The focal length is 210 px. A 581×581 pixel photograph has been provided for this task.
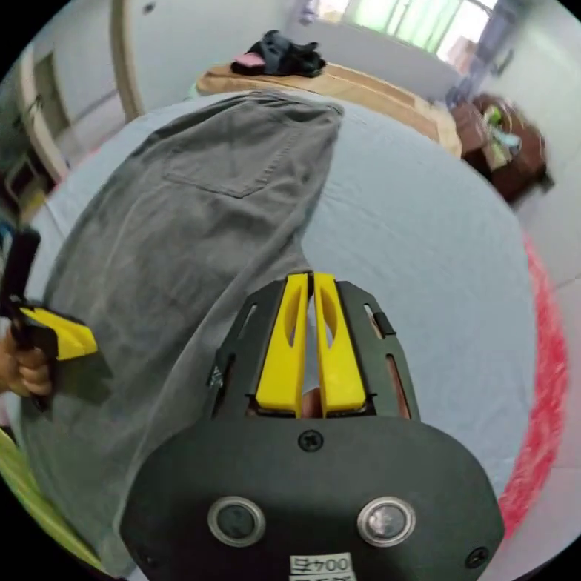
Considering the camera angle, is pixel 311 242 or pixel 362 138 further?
pixel 362 138

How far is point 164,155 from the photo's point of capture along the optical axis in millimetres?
366

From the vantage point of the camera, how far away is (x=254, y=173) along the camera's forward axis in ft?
1.193

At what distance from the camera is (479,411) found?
23.0cm

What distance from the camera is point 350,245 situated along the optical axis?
319mm

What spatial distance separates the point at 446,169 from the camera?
438 millimetres

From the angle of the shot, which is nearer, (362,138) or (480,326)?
(480,326)

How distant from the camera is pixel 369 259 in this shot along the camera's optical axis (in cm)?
31.3

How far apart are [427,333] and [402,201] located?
0.893ft

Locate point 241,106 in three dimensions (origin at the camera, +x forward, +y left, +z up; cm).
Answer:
(38.4, 13.5, 44.8)

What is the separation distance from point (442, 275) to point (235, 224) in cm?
37.9

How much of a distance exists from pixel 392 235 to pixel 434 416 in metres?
0.314

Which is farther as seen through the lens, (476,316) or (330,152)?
(330,152)

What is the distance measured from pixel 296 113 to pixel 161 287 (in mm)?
499

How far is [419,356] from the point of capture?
26.3cm

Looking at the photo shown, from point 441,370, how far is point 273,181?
43.8cm

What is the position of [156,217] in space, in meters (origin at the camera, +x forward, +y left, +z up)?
(0.323, 0.247, 0.129)

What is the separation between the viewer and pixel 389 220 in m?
0.344

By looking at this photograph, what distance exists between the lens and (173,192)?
1.118 feet

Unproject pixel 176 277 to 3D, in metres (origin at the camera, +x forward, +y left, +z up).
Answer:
(0.291, 0.173, 0.019)
